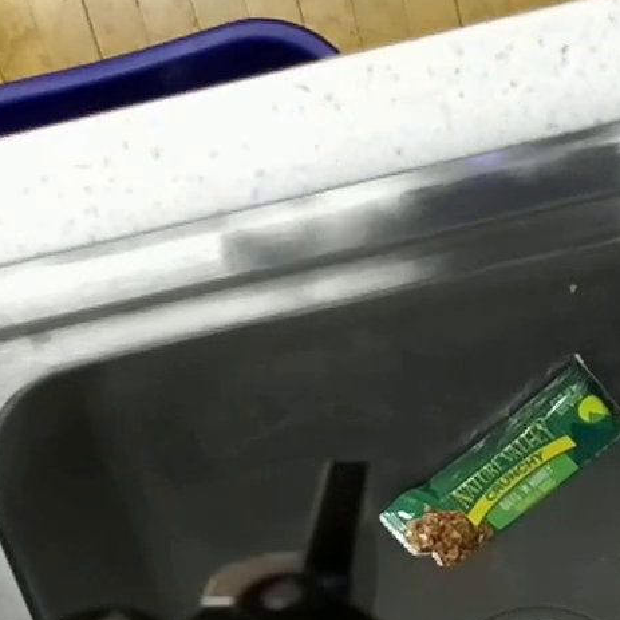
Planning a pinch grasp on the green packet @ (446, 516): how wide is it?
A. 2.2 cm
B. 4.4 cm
B
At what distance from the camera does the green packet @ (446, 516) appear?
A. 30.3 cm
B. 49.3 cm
B
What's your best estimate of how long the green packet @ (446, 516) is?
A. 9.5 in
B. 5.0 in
B
